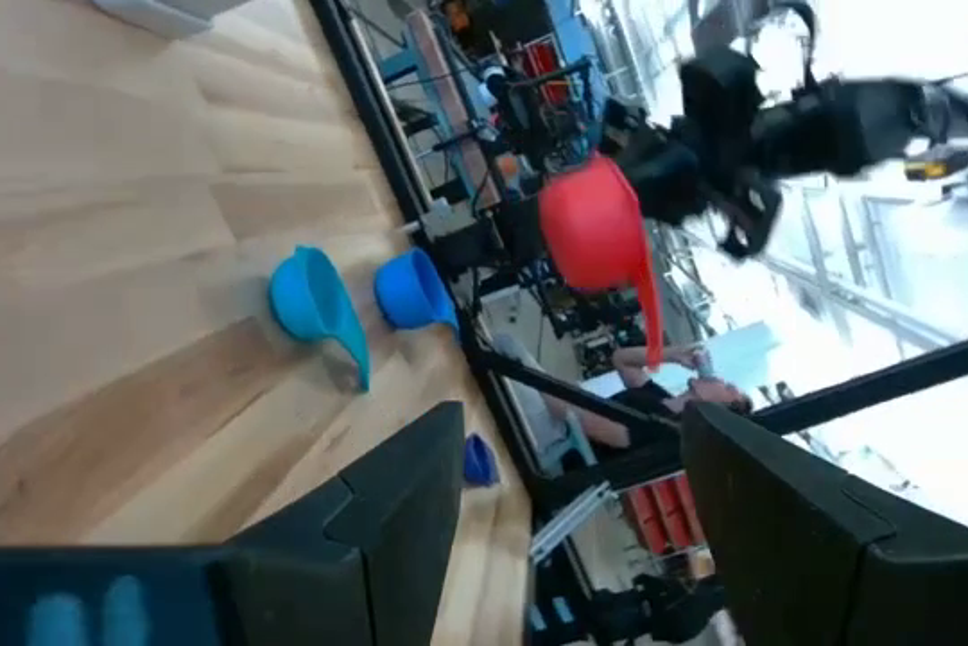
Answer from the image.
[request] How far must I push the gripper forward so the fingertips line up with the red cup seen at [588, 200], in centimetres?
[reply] 26.0
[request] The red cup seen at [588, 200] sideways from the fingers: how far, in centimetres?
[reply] right 2.6
